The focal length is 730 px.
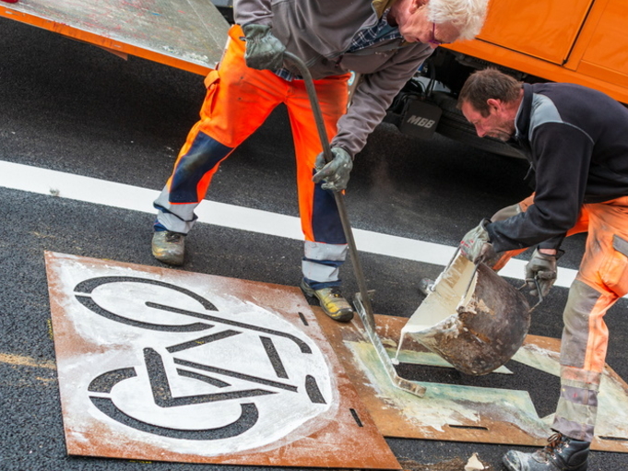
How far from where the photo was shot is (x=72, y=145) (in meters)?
4.25

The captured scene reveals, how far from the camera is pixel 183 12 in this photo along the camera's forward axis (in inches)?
204

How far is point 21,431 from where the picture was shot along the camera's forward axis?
2317 millimetres

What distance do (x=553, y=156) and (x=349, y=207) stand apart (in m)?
2.13

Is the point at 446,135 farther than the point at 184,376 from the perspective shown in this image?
Yes

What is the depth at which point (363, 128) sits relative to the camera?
10.7 ft

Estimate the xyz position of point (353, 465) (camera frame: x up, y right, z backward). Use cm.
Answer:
(-82, 14, -262)

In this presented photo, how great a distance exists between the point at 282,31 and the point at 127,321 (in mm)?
1372

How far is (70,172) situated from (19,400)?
5.80 ft

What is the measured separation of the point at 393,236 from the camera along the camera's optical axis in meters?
4.61

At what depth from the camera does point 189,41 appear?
4509mm

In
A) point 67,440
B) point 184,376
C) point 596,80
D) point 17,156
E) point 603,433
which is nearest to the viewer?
point 67,440

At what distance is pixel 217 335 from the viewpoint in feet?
9.95

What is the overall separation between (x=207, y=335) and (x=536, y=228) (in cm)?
141

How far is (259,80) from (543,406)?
2028mm

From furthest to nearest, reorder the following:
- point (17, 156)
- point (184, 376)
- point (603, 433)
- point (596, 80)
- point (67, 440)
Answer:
point (596, 80) → point (17, 156) → point (603, 433) → point (184, 376) → point (67, 440)

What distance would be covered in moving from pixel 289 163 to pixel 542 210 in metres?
2.51

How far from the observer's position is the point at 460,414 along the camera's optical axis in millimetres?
3173

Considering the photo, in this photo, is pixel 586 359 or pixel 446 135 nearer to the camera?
pixel 586 359

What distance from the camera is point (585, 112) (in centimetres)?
281

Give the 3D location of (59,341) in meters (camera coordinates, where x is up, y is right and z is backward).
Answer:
(-0.38, -0.92, -2.71)

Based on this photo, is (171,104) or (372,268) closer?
(372,268)

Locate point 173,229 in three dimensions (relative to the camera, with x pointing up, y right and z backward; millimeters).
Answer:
(27, -649, -3437)
